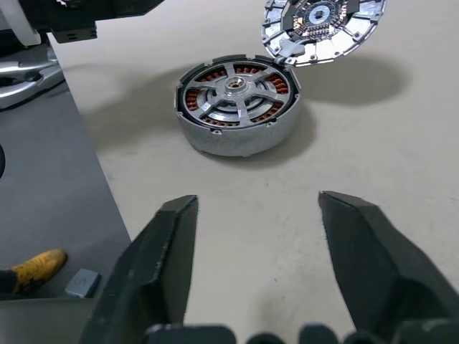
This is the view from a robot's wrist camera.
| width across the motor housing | 9 cm |
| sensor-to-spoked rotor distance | 20 cm |
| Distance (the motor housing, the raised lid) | 8 cm |
